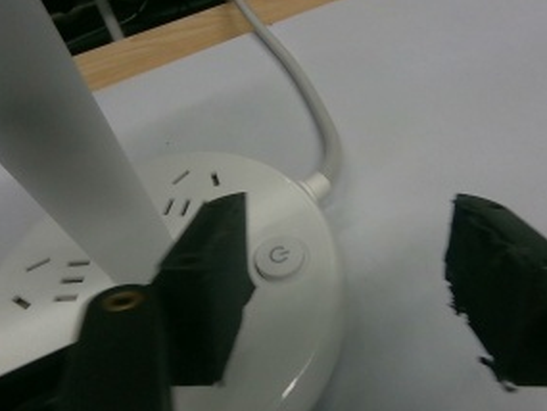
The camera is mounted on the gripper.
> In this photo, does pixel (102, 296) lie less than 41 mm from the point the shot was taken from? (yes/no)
no
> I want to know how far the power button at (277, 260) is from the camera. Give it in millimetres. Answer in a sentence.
Relative to the camera, the power button at (277, 260) sits at a depth of 134 mm.
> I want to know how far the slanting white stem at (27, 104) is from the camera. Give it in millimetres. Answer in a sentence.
The scene depth at the slanting white stem at (27, 104) is 80 mm.
